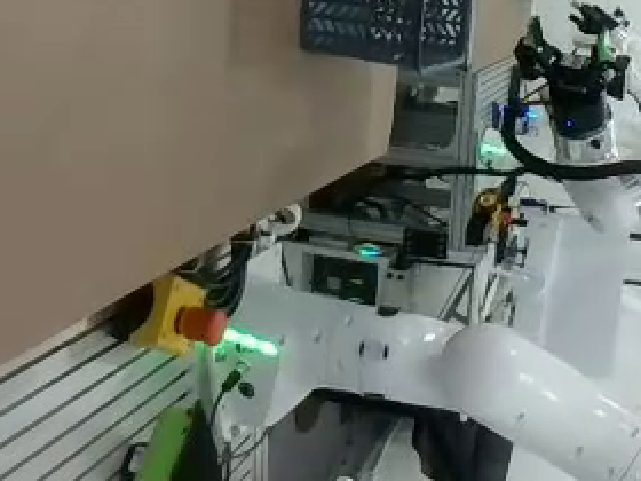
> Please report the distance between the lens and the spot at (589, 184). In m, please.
Approximately 1.097 metres
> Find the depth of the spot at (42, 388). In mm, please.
Approximately 734 millimetres
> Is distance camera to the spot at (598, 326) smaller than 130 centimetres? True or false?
False
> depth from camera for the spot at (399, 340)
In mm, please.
Approximately 955 millimetres
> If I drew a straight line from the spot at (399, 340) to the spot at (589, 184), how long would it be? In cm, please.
Approximately 36.8 centimetres
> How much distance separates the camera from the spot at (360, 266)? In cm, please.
Approximately 319.0 centimetres
